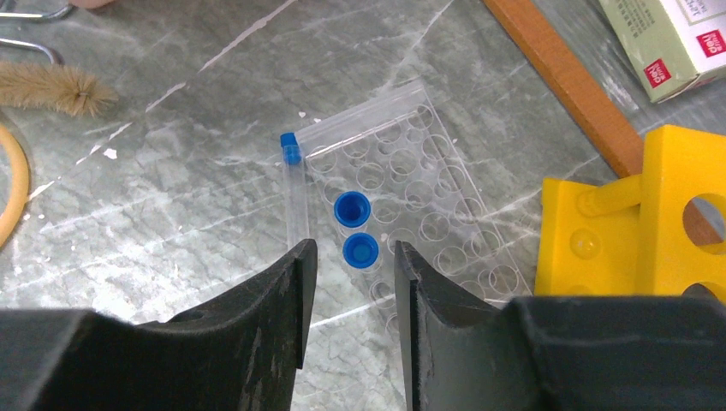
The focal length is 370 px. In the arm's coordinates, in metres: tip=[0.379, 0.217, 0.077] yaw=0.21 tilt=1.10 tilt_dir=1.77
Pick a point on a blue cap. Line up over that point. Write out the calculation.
Blue cap: at (359, 246)
Going straight down, the gripper lands at: (355, 250)
Error right in the image ≈ 0.002 m
Error up in the image ≈ 0.000 m
Image right, in the arm's axes = (cos(yaw), sin(yaw)) = (cos(0.21), sin(0.21)) = (0.978, 0.208)
Image up, in the arm's axes = (-sin(yaw), cos(yaw)) = (-0.208, 0.978)
Move = error right × image right + error up × image up = 0.002 × (0.978, 0.208) + 0.000 × (-0.208, 0.978) = (0.002, 0.000) m
Target = tip + move = (0.379, 0.217) + (0.002, 0.000) = (0.381, 0.217) m
Length of the move = √(0.002² + 0.000²) = 0.002 m
Lined up to begin with (within 0.02 m)? 0.002 < 0.02, so yes
